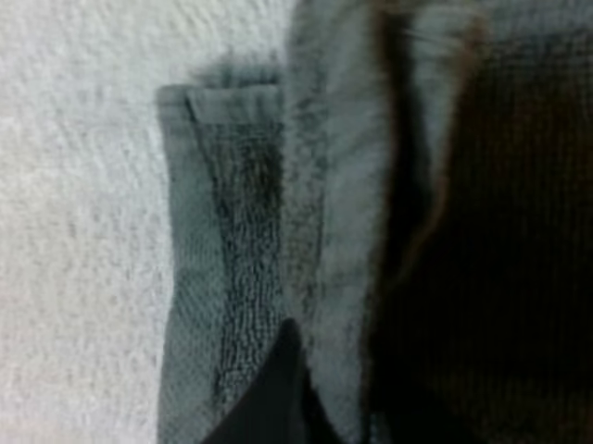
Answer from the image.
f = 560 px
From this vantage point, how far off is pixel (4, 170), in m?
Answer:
0.221 m.
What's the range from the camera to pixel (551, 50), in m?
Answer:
0.123 m.
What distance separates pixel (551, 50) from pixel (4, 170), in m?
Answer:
0.197 m.
